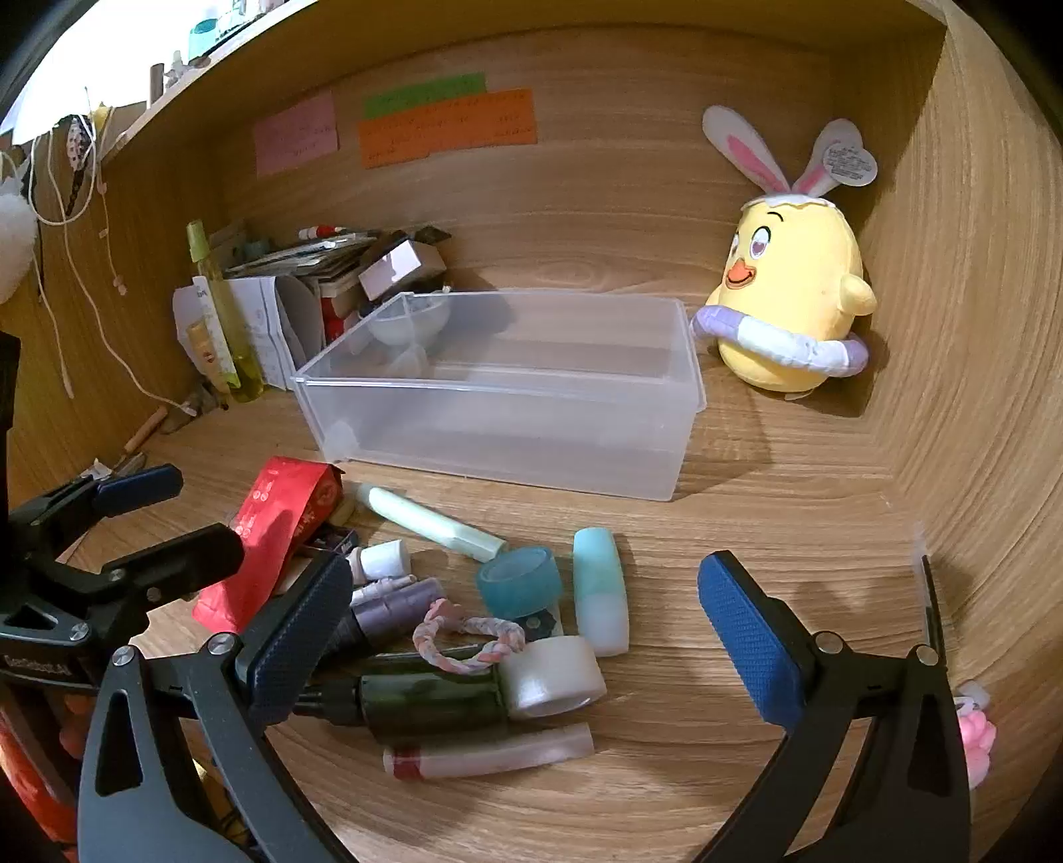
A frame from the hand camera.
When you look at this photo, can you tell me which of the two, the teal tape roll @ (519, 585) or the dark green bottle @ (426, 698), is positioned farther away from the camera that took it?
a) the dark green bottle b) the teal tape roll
b) the teal tape roll
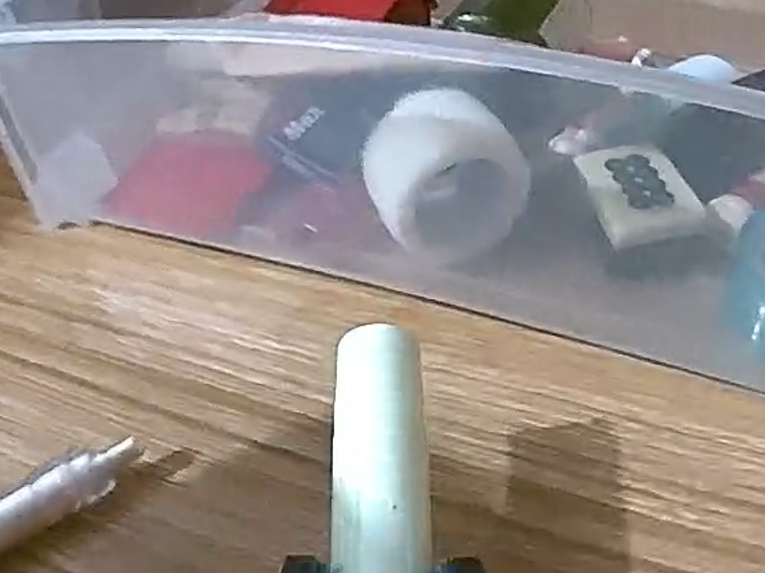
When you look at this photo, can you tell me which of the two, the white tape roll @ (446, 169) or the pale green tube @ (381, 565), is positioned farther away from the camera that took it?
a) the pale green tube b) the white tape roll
b) the white tape roll
